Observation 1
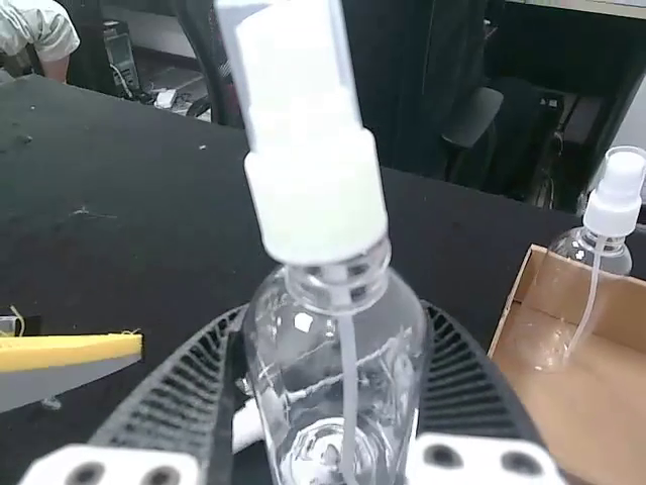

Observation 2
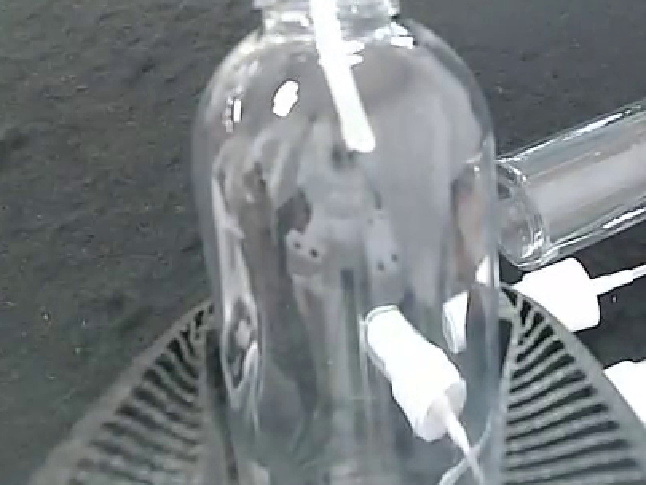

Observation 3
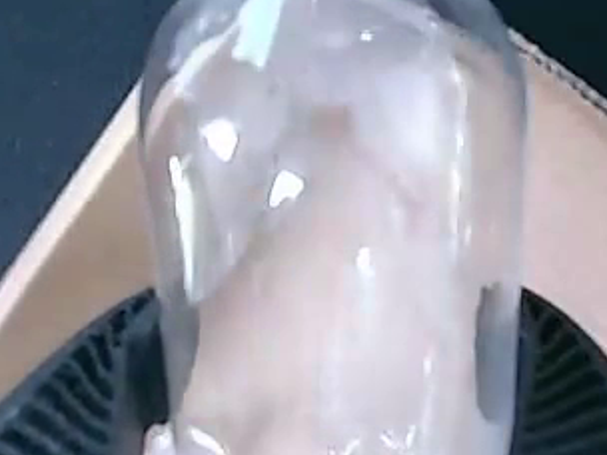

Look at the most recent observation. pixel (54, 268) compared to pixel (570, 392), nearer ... Pixel (570, 392)
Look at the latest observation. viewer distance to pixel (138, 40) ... 23.7 centimetres
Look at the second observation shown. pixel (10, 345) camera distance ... 26.5 centimetres
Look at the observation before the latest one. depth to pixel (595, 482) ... 11.2 centimetres
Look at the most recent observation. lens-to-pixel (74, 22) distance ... 24.8 centimetres
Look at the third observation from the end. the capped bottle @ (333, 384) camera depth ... 10.9 centimetres
